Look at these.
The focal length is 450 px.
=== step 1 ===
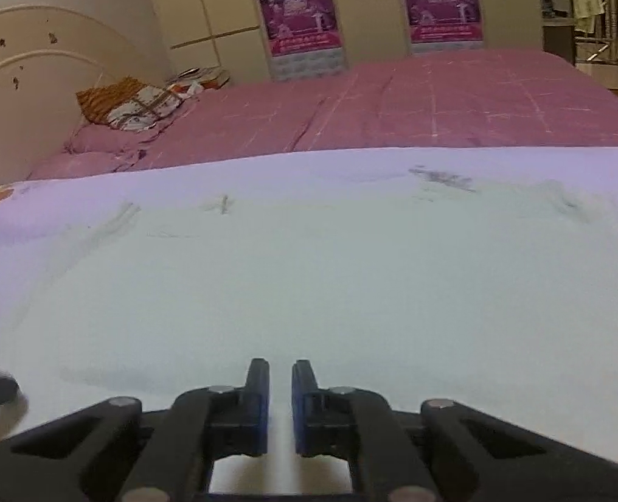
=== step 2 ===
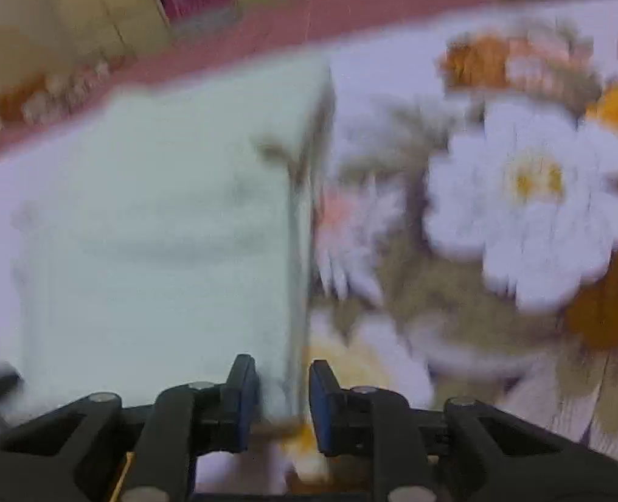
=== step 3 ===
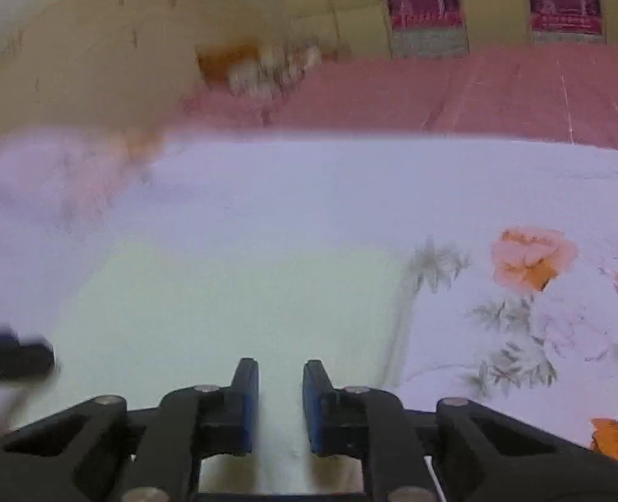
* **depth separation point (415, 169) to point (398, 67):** 1.35 metres.
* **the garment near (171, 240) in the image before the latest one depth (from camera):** 0.20 metres.
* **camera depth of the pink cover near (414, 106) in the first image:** 1.22 metres.
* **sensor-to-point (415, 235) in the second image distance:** 0.21 metres.
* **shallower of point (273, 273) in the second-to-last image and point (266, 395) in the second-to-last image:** Point (266, 395) in the second-to-last image.
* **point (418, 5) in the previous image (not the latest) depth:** 1.28 metres.
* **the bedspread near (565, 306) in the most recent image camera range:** 0.22 metres.
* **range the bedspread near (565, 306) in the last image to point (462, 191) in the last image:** 0.13 metres.
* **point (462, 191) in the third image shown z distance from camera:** 0.32 metres.
